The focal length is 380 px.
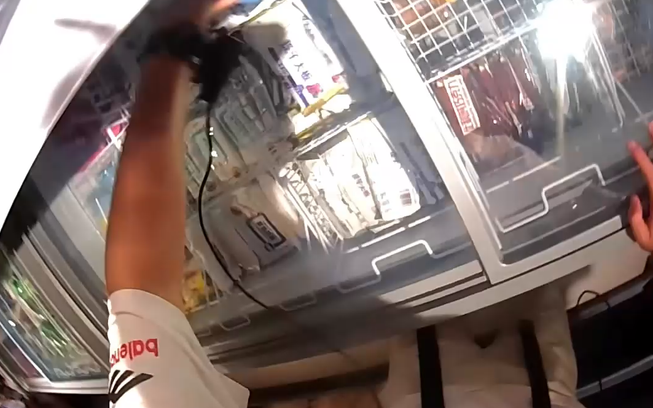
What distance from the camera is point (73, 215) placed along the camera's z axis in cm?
78.2

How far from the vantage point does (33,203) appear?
27.57 inches

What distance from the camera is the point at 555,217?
0.462 metres

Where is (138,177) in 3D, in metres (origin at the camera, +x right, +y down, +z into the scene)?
(-0.143, -0.020, 0.261)

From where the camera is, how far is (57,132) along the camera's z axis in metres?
0.865

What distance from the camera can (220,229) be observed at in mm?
805

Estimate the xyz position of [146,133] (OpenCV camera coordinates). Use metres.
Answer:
(-0.140, -0.054, 0.266)

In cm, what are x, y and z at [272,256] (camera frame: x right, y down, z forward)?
(-11.8, 11.4, 81.9)

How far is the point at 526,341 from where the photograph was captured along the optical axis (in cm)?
55.5

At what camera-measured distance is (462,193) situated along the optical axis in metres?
0.408

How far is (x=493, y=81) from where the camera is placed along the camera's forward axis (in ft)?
1.939

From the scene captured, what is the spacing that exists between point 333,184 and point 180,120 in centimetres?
38.3

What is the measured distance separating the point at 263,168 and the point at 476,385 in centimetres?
53.1

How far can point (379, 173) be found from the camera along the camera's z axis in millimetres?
607
